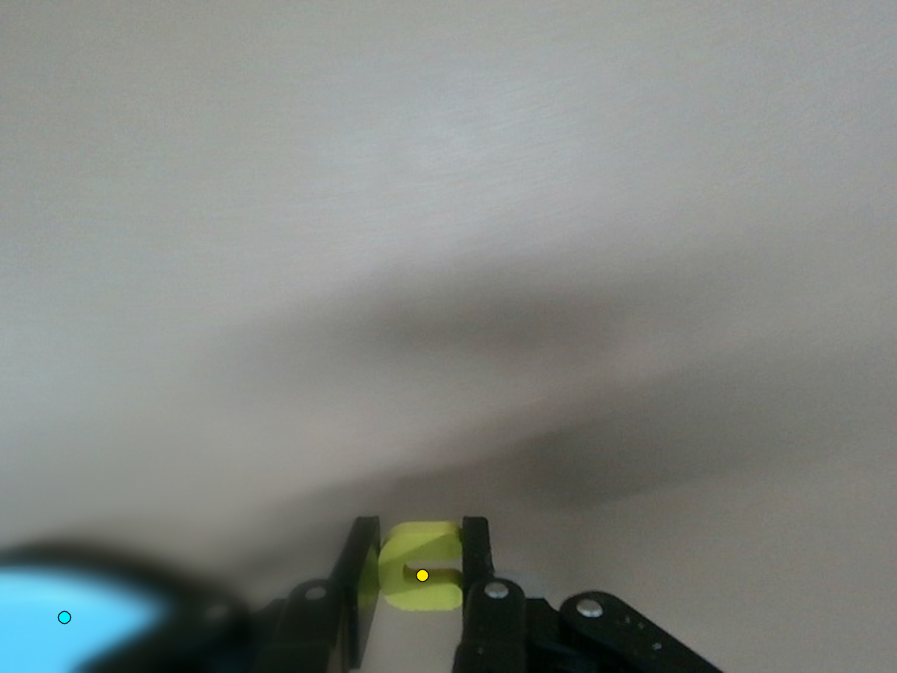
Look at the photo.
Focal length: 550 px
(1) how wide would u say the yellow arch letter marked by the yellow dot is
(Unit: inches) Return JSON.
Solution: {"answer_in": 0.8}
